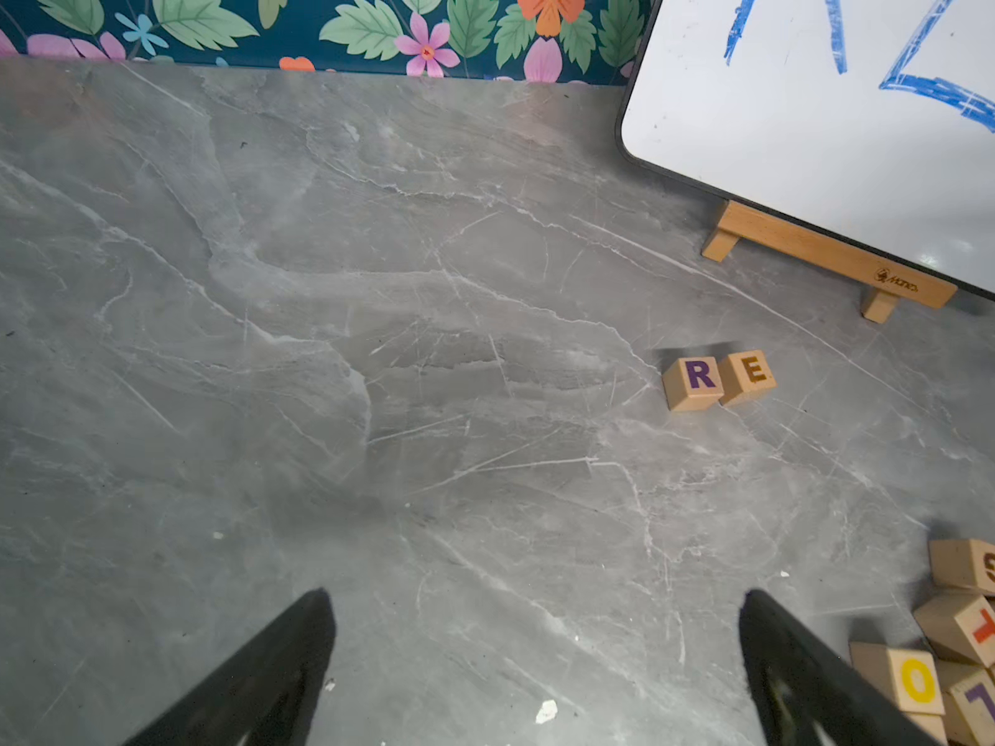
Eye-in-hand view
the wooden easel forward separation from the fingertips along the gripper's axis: 27 centimetres.
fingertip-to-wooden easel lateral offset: Right 29 centimetres.
